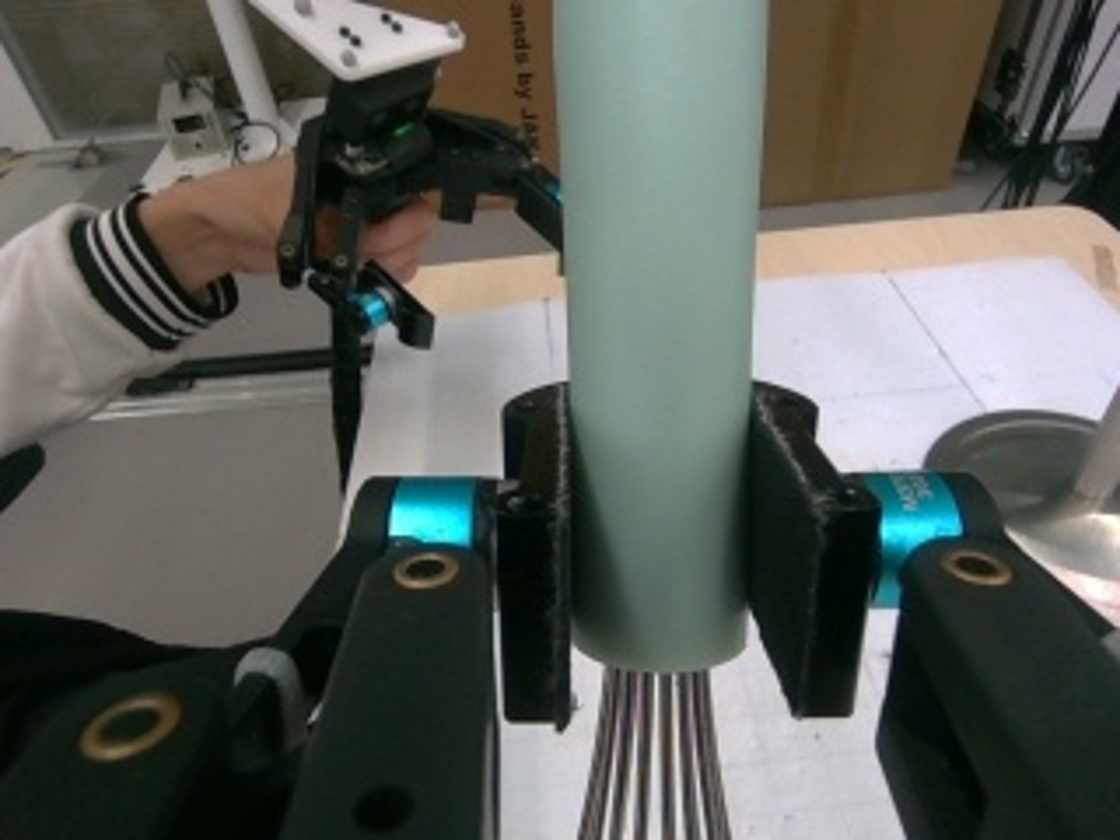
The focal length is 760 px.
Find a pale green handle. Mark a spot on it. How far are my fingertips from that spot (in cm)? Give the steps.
Where the fingertips would meet: at (632, 477), depth: about 11.2 cm
Pale green handle: at (659, 61), depth: about 8.3 cm
Forward = object depth - fingertip depth = 8.3 - 11.2 = -2.9 cm
Right of the fingertips: about 0.1 cm
Down from the fingertips: about -4.8 cm
Total distance = sqrt(forward^2 + right^2 + down^2) = sqrt((-2.9)^2 + 0.1^2 + (-4.8)^2) = 5.6 cm
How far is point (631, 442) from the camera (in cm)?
9.4
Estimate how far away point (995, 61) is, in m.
1.95
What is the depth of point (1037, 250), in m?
0.58
